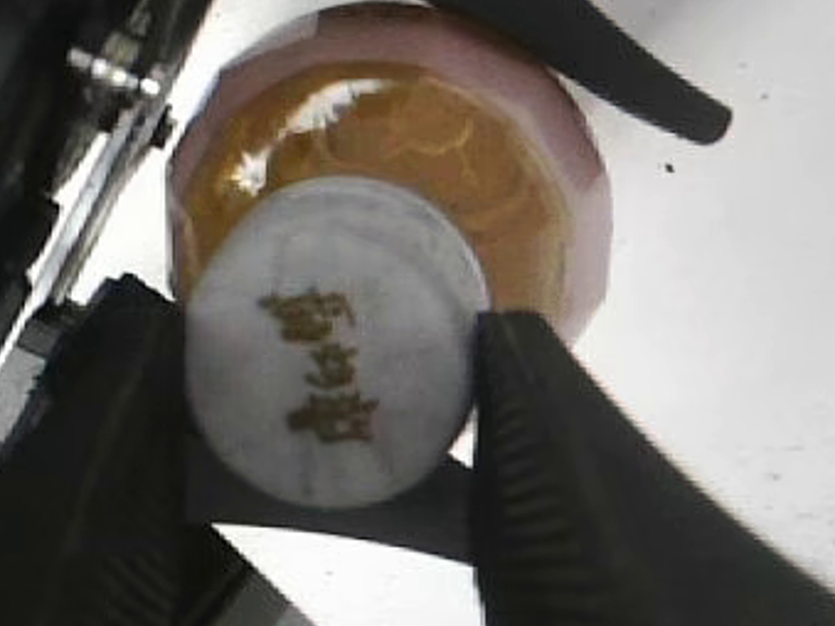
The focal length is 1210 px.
- In the wrist camera image, what side-to-side and up-down translation aligns the tool tip with the white-grey cap at (328,356)? [m]
- Left: 0.001 m, up: 0.013 m
